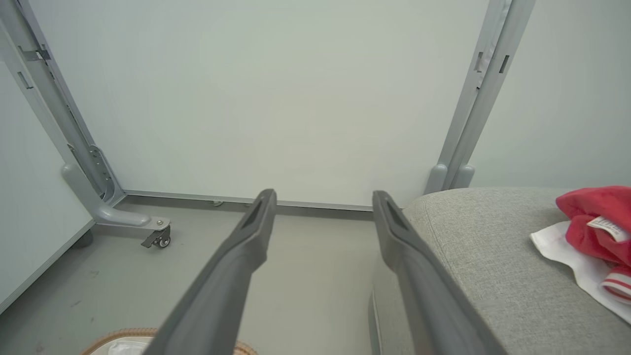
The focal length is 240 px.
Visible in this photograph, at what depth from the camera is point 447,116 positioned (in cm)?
54.3

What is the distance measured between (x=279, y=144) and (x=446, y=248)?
0.446 metres

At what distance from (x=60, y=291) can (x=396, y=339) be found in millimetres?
766

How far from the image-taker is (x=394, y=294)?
32.6 centimetres

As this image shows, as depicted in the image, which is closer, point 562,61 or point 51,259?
point 562,61

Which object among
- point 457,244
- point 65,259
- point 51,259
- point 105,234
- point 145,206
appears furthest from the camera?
point 145,206

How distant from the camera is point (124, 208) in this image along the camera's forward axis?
79.2 centimetres

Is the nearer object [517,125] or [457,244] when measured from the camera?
[457,244]

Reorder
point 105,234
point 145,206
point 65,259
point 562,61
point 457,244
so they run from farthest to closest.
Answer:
point 145,206 → point 105,234 → point 65,259 → point 562,61 → point 457,244

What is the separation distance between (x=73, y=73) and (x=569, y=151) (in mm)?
1206

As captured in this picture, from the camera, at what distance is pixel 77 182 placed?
1.873 feet

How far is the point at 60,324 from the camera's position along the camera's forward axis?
49.1 centimetres

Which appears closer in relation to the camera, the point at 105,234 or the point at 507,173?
the point at 507,173

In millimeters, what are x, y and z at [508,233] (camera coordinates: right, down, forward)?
(221, 66, 271)

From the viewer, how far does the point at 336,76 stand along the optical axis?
514 millimetres

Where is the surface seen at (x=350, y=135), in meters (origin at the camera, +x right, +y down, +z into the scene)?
(0.086, -0.100, 0.586)

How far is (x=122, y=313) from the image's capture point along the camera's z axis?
0.517 metres

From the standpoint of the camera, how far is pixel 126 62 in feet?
1.727

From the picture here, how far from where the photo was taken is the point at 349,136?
23.19 inches

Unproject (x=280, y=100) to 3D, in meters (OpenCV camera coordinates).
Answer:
(-0.079, -0.174, 0.551)

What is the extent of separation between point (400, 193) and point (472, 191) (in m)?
0.314

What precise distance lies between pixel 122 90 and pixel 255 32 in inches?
14.37

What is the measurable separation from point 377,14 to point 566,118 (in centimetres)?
48.5
